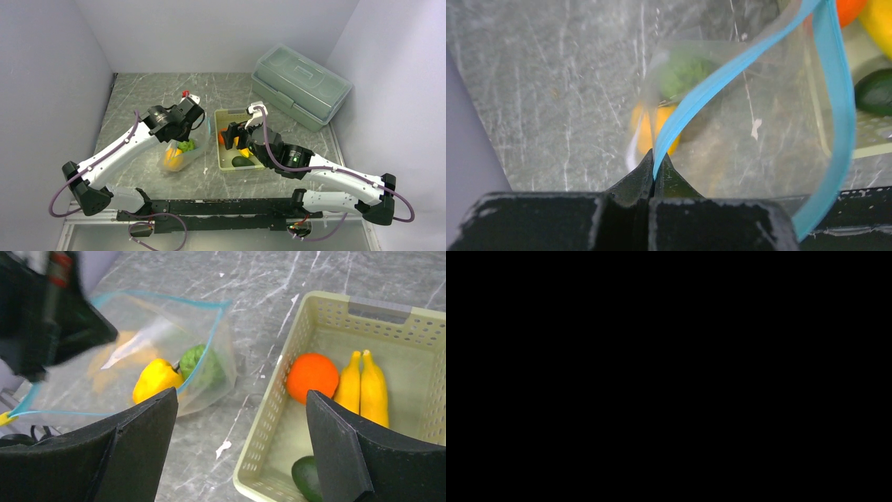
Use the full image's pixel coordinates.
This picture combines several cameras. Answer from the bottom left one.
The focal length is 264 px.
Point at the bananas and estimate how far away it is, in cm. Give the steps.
Pixel: (365, 385)
Edge pixels: (361, 388), (386, 388)
Apparent size = 386 - 361 = 25 px
Physical size ≈ 3.4 cm
Depth = focal length * physical size / apparent size = 264 * 3.4 / 25 = 35.9 cm
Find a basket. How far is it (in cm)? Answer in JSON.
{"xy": [377, 315], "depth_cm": 39.0}
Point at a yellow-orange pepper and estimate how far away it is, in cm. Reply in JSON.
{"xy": [154, 377], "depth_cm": 41.7}
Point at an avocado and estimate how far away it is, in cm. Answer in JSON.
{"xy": [308, 476], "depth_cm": 32.3}
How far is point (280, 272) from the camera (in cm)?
53.3
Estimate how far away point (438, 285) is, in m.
0.438
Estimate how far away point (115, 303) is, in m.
0.619
